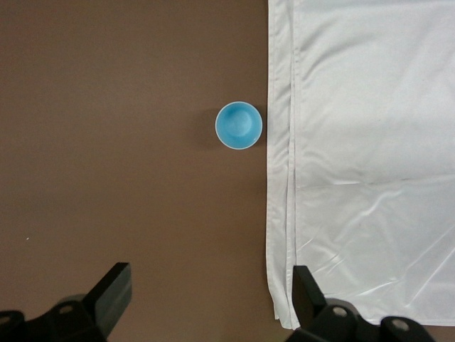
What move do the gripper fingers need, in their own frame, to reach the blue cup (cm)? Just the number. Use signs: + is right and down and forward.
[+2.7, -12.9, +34.9]
